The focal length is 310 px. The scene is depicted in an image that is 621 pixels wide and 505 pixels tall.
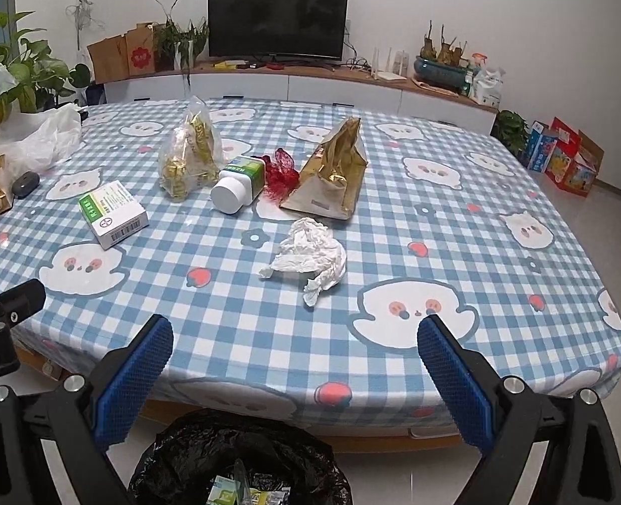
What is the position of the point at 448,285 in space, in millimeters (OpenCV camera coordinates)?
(139, 34, 289)

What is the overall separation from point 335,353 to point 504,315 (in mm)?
179

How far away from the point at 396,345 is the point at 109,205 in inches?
12.98

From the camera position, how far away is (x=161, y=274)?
0.876 ft

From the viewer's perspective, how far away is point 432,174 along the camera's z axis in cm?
44.9

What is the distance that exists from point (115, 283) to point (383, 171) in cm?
37.9

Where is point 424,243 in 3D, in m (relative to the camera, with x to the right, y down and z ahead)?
(0.128, -0.009, 0.330)

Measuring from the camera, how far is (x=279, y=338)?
0.775 ft

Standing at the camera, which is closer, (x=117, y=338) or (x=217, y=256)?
(x=117, y=338)

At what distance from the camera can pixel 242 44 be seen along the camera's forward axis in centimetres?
133.8

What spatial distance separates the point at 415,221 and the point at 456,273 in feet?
0.283

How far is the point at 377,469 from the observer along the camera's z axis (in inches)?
20.67

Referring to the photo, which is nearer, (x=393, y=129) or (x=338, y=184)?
(x=338, y=184)

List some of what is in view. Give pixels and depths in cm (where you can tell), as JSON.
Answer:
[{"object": "white bottle", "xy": [238, 191], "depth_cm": 31.6}, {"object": "gold pouch", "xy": [333, 178]}, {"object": "black-lined trash bin", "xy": [201, 469], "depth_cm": 41.5}, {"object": "crumpled tissue", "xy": [311, 258], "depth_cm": 26.8}]

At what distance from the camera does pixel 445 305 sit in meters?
0.270

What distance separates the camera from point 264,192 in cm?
37.1

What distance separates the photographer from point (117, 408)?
0.064 meters

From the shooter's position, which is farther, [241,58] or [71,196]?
[241,58]
